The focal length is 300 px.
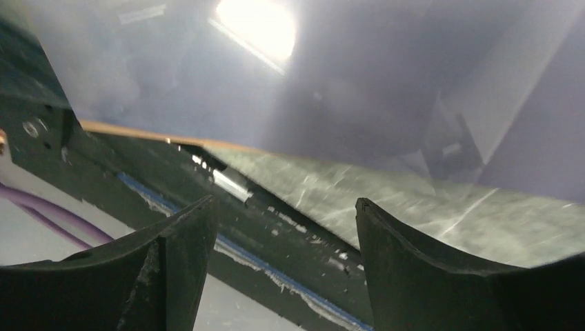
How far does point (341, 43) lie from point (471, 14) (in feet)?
0.168

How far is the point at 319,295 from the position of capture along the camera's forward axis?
0.254 metres

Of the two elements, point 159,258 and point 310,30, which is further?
point 310,30

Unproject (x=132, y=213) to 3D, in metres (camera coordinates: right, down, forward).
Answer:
(-0.140, 0.042, 0.252)

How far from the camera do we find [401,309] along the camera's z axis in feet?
0.273

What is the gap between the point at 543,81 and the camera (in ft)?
0.397

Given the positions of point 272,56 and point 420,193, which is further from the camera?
point 420,193

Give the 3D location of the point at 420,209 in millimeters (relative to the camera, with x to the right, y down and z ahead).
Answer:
(72, 27, 176)

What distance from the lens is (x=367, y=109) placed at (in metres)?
0.148

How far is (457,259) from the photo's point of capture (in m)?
0.071

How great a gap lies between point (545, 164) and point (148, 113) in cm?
21.7

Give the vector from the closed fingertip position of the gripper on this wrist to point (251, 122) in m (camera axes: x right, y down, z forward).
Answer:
(-0.021, -0.043, 0.022)

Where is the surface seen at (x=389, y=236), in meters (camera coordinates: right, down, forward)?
(0.028, 0.023, 0.093)

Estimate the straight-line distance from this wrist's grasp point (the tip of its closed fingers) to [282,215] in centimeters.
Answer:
6.3

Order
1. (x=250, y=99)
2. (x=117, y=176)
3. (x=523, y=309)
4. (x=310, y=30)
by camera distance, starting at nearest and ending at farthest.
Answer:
(x=523, y=309) < (x=310, y=30) < (x=250, y=99) < (x=117, y=176)

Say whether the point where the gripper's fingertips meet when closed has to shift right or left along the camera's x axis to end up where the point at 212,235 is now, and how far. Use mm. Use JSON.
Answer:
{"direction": "left", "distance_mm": 33}

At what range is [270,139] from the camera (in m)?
0.175

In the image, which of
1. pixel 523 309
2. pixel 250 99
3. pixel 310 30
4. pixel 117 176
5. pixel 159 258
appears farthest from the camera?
pixel 117 176

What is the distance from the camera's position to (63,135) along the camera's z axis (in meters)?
0.214

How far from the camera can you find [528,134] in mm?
135

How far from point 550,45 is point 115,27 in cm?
20.1

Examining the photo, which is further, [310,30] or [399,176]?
[399,176]

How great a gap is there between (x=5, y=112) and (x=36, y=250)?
0.625 ft

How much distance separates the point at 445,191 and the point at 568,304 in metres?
0.138

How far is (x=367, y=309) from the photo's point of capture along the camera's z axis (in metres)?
0.249

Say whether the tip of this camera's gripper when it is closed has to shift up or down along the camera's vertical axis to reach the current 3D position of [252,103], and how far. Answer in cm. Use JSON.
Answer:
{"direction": "up", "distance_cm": 5.2}

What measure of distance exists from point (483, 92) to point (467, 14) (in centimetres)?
3.4
